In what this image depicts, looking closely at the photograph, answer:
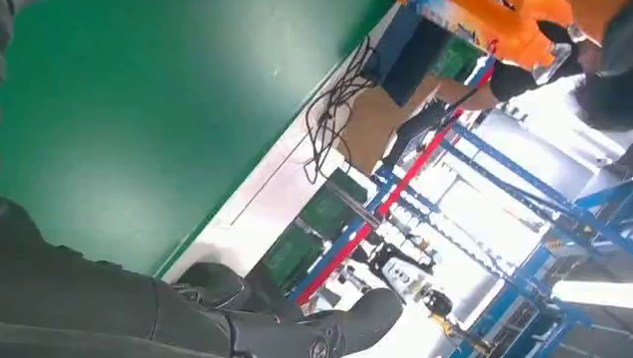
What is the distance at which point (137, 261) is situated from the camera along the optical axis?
0.660m

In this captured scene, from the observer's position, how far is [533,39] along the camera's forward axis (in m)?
0.692

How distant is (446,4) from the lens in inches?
29.04

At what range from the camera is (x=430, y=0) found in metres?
0.749

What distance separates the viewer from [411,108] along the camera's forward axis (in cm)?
103.1

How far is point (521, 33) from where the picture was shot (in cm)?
68.9

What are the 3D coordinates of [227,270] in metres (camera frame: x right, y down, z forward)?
(-0.203, 0.210, 0.960)

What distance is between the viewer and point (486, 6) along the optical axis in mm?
716

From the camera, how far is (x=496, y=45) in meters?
0.725
